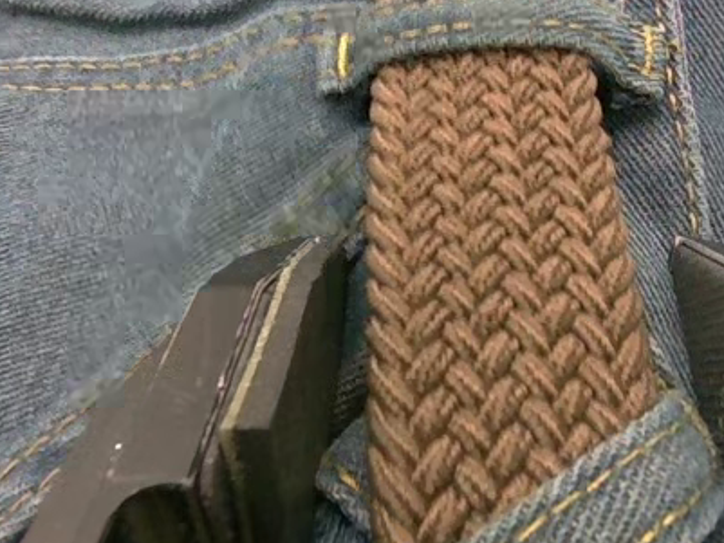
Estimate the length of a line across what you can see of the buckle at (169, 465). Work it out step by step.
True span ≈ 2.3 cm
Endpoints: (90, 422), (308, 542)
Span in the image = √((308 - 90)² + (542 - 422)²) = 249 px
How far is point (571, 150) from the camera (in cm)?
8.5
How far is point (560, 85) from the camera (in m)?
0.090
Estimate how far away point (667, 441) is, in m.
0.070
